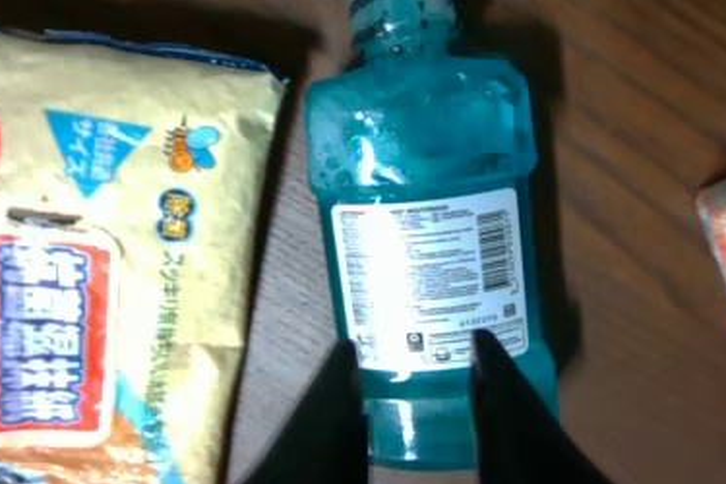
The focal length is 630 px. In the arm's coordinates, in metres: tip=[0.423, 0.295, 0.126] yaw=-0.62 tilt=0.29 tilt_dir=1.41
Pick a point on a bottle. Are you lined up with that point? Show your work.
Bottle: at (419, 161)
Going straight down, the gripper lands at: (439, 228)
Gap right in the image ~ -0.007 m
Gap up in the image ~ 0.018 m
Image right, in the arm's axes = (cos(yaw), sin(yaw)) = (cos(-0.62), sin(-0.62)) = (0.814, -0.581)
Image up, in the arm's axes = (-sin(yaw), cos(yaw)) = (0.581, 0.814)
Move = gap right * image right + gap up * image up = -0.007 * (0.814, -0.581) + 0.018 * (0.581, 0.814) = (0.005, 0.019) m
New position = tip + move = (0.423, 0.295) + (0.005, 0.019) = (0.428, 0.314) m
Length of the move = sqrt(0.005**2 + 0.019**2) = 0.01965 m
Lined up (within 0.02 m)? 0.01965 < 0.02, so yes
